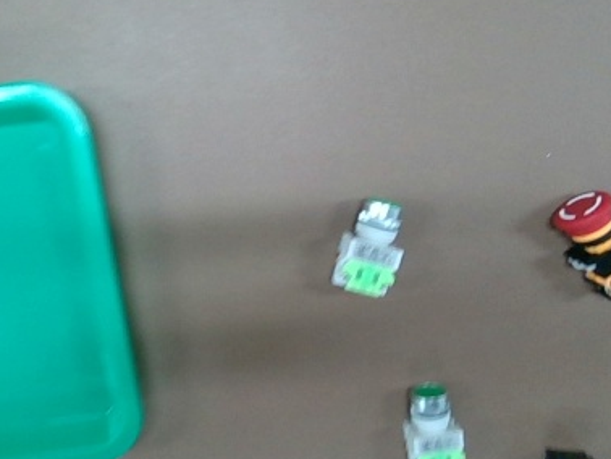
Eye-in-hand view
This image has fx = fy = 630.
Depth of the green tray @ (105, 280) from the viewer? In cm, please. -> Maybe 39.6 cm.
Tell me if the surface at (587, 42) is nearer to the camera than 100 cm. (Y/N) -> Y
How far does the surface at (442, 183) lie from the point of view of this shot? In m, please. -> 0.455 m.
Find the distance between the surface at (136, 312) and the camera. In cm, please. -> Roughly 43.6 cm.
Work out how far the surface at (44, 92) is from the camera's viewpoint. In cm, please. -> That's 37.7 cm.
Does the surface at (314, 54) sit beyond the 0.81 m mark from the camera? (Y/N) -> N
